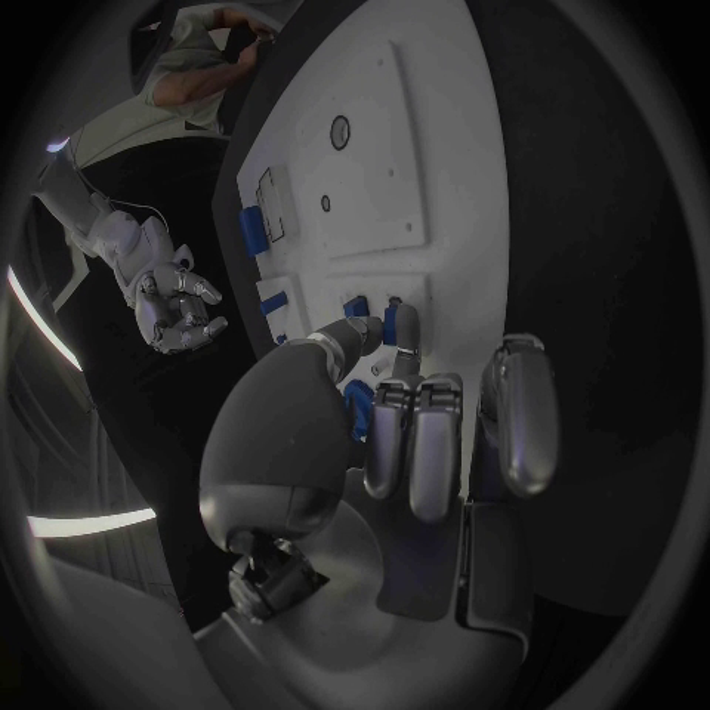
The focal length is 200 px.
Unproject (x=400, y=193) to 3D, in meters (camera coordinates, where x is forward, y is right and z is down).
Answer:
(0.110, 0.027, -0.083)

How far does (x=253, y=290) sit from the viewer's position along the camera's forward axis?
0.43 m

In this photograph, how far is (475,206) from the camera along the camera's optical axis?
0.296 feet

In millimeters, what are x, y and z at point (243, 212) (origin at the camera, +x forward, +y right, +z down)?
(235, -167, -167)

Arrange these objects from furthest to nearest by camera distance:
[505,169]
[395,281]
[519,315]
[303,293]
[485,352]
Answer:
[303,293], [395,281], [485,352], [519,315], [505,169]

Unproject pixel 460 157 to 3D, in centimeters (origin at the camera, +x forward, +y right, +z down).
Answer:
(8.3, 5.8, -9.0)

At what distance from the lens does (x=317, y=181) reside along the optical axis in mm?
152

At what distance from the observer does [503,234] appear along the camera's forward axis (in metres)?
0.09

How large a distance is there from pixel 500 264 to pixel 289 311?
10.38 inches

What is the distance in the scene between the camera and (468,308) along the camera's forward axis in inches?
4.68

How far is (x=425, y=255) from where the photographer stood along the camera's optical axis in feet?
0.41

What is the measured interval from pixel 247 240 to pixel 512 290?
32.1 centimetres

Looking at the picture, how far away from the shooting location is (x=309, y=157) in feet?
0.48

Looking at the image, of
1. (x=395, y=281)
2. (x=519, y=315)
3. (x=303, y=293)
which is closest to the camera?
(x=519, y=315)

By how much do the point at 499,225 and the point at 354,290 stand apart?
0.402ft

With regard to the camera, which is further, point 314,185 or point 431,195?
point 314,185

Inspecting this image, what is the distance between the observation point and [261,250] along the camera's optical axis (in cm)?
26.8

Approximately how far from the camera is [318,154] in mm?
138

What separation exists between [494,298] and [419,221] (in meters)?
0.06

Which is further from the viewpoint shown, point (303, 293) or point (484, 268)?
point (303, 293)

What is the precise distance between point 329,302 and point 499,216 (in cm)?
16.8

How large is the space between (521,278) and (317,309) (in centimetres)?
21.8

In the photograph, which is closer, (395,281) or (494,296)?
(494,296)
